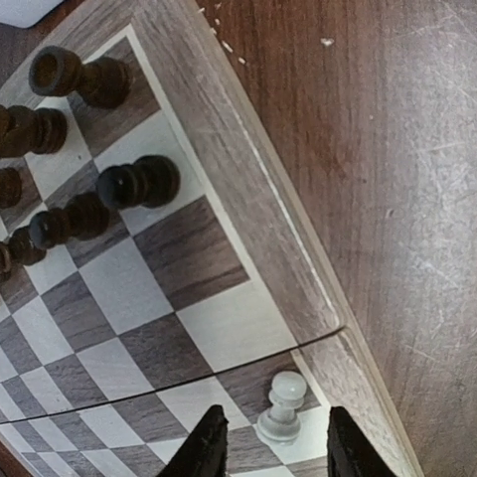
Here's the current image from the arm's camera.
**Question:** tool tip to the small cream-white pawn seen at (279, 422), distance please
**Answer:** I'd put it at 2.7 cm.

